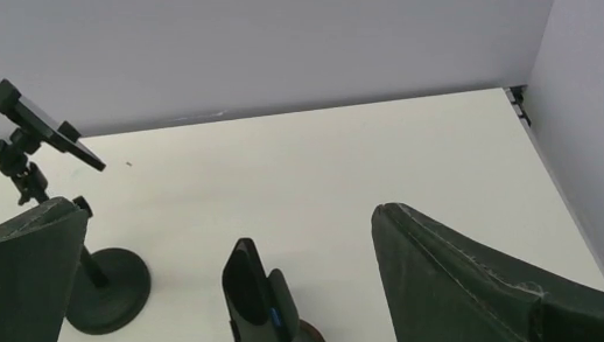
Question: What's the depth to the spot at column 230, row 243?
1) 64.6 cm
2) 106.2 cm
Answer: 1

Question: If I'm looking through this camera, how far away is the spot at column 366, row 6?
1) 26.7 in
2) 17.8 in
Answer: 1

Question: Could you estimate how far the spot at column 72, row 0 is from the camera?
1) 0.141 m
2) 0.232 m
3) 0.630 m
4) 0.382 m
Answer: 3

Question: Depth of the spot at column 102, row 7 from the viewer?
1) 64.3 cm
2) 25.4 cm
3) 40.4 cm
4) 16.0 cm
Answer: 1

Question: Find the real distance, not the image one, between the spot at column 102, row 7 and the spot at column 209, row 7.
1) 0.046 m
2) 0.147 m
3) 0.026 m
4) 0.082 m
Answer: 2

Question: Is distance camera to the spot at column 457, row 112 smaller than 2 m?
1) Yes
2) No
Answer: 1

